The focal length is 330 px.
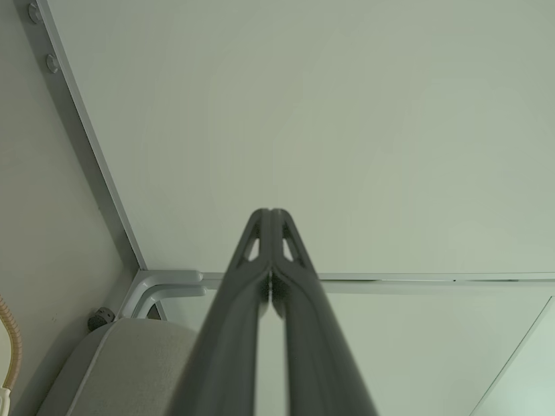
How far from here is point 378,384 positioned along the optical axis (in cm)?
123.0

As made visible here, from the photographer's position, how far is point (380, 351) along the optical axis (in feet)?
3.64

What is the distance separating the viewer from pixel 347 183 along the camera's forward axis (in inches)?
28.59

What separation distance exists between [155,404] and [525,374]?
4.055 feet

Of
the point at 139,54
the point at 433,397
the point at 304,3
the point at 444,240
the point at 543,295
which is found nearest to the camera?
the point at 304,3

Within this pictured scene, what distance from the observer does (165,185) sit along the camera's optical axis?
0.75m

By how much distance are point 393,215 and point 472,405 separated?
104.2 centimetres

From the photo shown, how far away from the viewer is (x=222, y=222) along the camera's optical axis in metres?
0.81

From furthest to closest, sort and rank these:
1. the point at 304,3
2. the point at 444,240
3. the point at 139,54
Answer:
the point at 444,240 → the point at 139,54 → the point at 304,3

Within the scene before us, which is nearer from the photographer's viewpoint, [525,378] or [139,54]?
[139,54]

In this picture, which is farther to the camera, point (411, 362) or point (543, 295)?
point (411, 362)

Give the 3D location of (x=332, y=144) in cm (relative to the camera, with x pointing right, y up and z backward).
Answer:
(11.2, 13.0, -67.1)

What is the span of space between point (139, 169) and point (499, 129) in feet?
2.44

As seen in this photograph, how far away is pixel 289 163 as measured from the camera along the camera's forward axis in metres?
0.70

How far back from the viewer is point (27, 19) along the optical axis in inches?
22.85

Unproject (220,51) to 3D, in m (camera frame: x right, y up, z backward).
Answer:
(-0.101, 0.281, -0.575)

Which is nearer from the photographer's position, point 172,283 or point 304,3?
point 304,3

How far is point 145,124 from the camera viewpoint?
662 millimetres

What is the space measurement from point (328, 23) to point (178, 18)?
0.836 ft

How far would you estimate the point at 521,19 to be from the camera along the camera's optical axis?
514 millimetres

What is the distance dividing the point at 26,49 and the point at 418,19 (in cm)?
71.0

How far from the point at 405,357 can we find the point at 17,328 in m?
1.11

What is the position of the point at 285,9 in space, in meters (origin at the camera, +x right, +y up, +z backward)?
(0.014, 0.328, -0.529)
